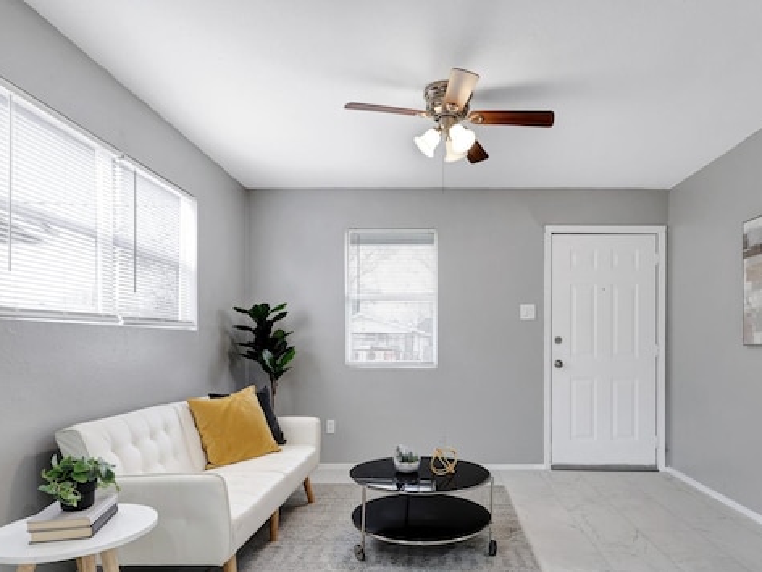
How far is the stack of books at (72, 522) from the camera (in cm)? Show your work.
Endpoints: (27, 529), (117, 509)
Actual span: about 27.7 cm
Span in the image = sqrt((117 - 27)^2 + (529 - 509)^2) = 92 px
Focal length: about 470 px
Depth = focal length * actual span / span in the image = 470 * 27.7 / 92 = 141.5 cm
